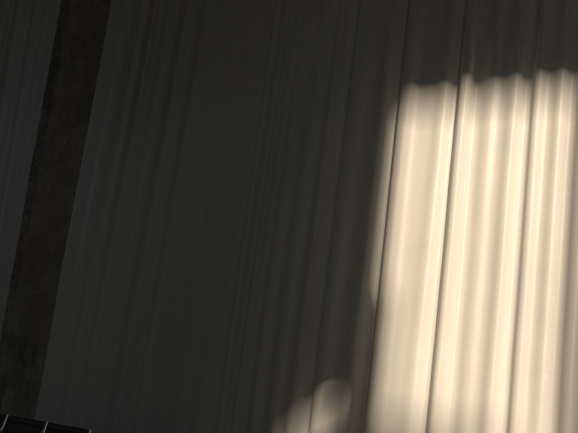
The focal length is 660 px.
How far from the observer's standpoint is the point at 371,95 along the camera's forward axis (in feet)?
21.9

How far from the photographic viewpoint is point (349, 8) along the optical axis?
713 cm

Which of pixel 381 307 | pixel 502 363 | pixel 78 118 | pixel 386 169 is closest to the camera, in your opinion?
pixel 502 363

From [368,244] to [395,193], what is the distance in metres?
0.53

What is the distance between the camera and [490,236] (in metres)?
5.70

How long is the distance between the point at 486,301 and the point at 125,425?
4.06 metres

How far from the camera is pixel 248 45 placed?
25.0 ft

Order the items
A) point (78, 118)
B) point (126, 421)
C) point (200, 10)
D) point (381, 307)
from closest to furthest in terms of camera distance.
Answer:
point (381, 307) < point (126, 421) < point (200, 10) < point (78, 118)

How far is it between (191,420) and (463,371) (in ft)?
9.38

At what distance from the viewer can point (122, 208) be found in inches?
308

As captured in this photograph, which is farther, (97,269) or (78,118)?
(78,118)

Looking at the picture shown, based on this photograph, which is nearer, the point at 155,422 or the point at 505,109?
the point at 505,109

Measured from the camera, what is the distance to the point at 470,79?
20.2 ft

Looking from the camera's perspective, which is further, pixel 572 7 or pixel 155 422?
pixel 155 422

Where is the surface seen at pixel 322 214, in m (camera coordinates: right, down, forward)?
(0.33, -0.02, 6.54)

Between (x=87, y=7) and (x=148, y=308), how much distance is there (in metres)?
4.56

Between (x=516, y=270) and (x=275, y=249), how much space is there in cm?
236

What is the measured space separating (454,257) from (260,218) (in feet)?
6.83

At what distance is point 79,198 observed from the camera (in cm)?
825

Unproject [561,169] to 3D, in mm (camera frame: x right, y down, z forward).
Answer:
(2297, -395, 5580)

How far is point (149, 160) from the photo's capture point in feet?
25.6

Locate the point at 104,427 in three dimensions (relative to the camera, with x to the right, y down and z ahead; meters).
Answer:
(-2.02, 2.30, 7.05)

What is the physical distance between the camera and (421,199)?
20.0ft
